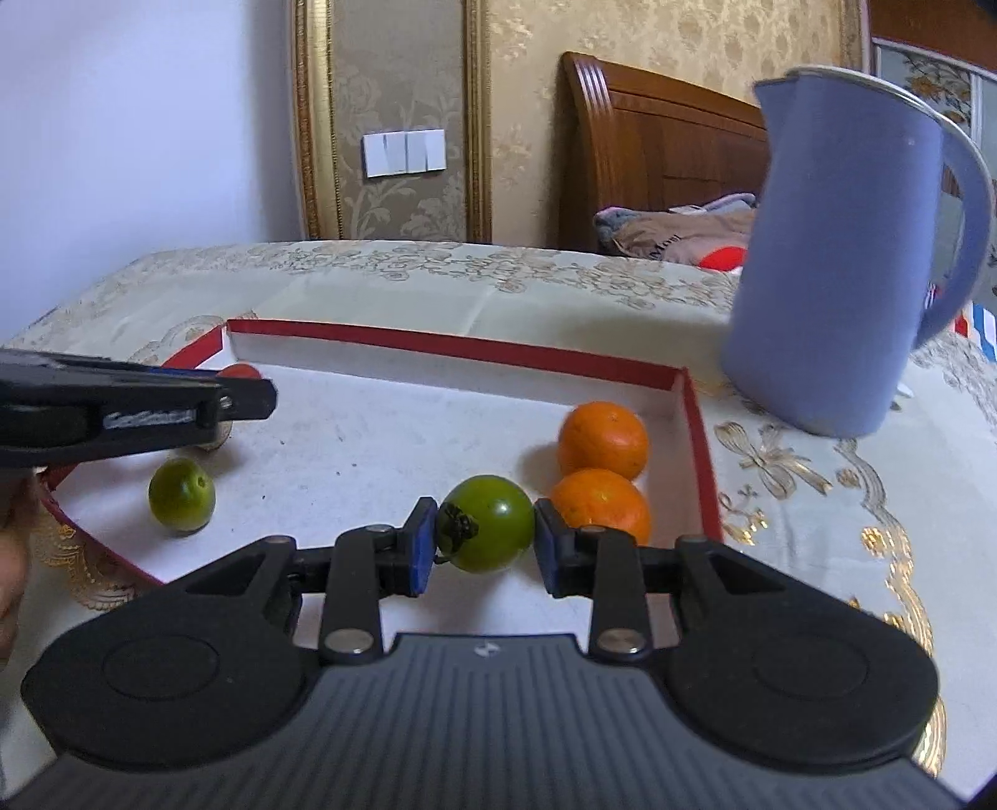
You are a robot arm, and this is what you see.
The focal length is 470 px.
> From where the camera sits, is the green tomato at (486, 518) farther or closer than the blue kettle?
closer
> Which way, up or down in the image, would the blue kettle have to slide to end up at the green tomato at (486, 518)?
down
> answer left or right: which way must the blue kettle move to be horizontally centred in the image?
left
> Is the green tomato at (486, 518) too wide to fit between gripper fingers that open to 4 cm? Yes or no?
no
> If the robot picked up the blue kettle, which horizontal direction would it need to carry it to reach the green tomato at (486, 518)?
left
